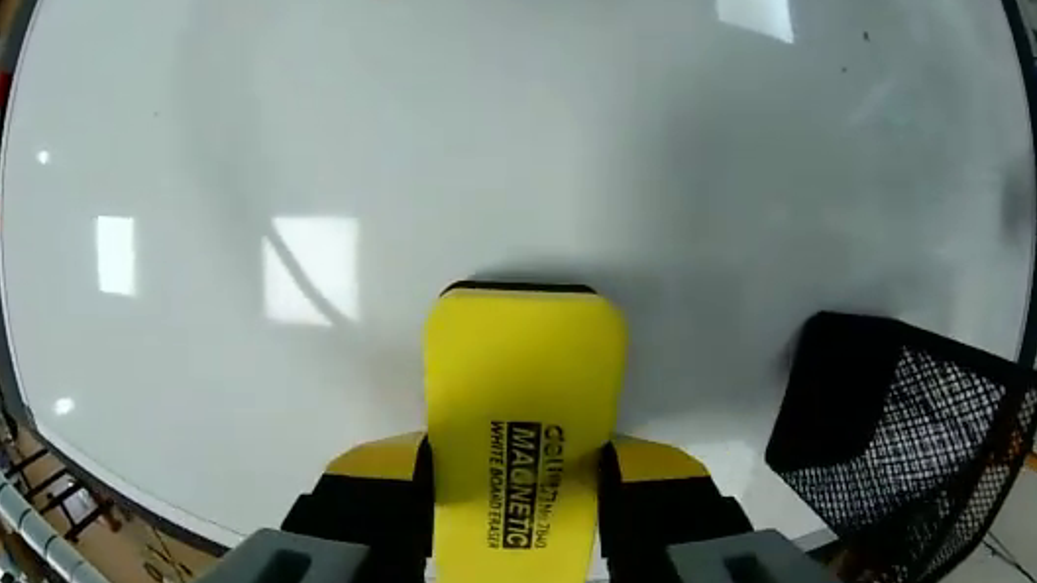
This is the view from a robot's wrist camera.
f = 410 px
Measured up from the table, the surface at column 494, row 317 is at 36 mm.
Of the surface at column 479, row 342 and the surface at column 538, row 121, the surface at column 479, row 342 is higher.
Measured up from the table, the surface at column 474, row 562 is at 45 mm.
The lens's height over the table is 127 mm.
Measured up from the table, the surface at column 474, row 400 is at 38 mm.
